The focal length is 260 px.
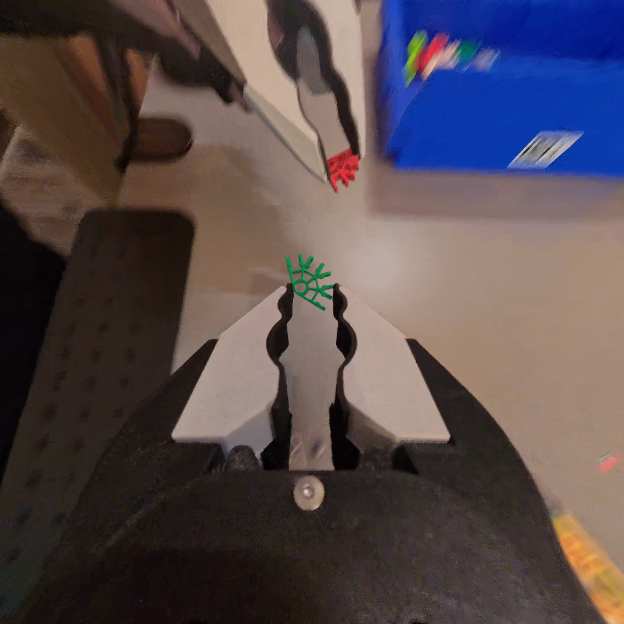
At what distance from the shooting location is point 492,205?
273 millimetres

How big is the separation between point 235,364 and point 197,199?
24.8 centimetres

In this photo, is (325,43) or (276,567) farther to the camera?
(325,43)

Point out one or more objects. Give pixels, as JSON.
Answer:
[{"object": "green connector", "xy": [309, 282]}]

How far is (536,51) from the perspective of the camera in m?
0.328

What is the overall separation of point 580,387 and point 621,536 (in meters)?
0.107

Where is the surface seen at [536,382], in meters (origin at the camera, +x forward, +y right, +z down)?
(0.226, 0.194, 0.061)

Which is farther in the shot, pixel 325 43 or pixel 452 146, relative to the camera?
pixel 452 146

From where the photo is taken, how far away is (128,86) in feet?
0.983

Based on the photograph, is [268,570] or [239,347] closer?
[268,570]

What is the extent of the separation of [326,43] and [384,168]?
0.162m

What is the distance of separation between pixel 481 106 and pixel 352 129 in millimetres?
133

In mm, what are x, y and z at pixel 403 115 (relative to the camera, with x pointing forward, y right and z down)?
(221, 77, -165)

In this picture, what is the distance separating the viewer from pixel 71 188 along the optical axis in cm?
142.9

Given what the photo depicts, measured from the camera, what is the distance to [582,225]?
26.8cm

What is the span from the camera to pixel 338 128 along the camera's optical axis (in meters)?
0.298

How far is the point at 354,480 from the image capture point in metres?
0.051

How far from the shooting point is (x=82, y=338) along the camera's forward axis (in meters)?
0.208
